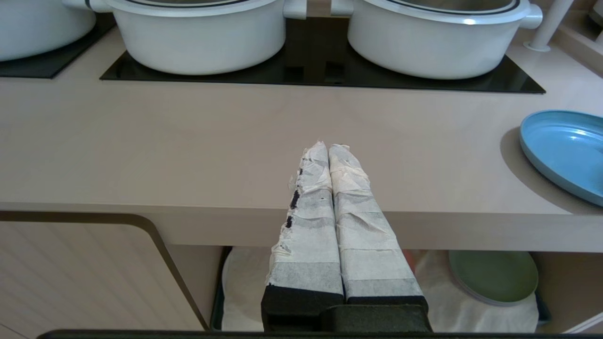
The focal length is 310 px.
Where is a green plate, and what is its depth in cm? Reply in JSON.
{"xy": [492, 276], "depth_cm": 74.8}
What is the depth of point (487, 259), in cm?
77.6
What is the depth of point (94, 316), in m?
0.594
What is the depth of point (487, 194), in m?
0.379
